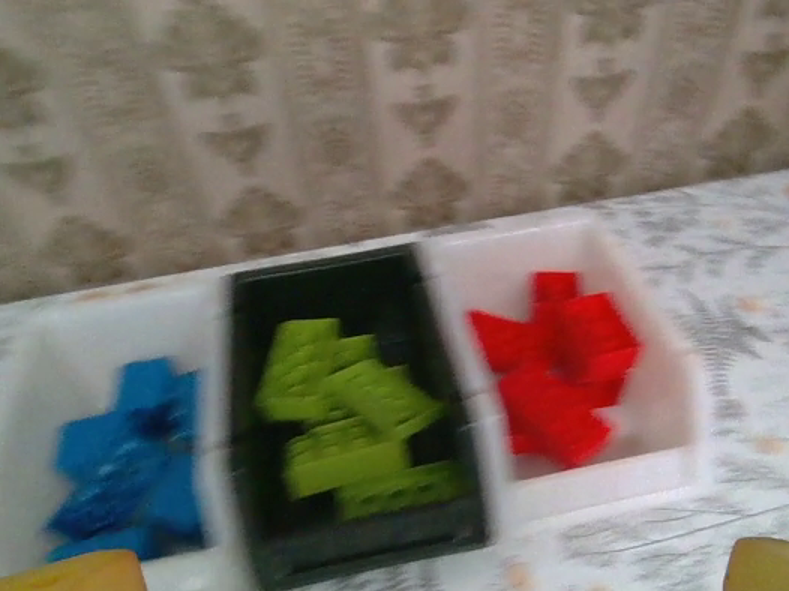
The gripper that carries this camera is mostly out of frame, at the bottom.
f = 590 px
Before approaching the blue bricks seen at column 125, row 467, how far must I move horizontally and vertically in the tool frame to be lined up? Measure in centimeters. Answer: 17 centimeters to the left, 12 centimeters down
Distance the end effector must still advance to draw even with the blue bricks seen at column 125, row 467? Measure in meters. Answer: 0.19 meters
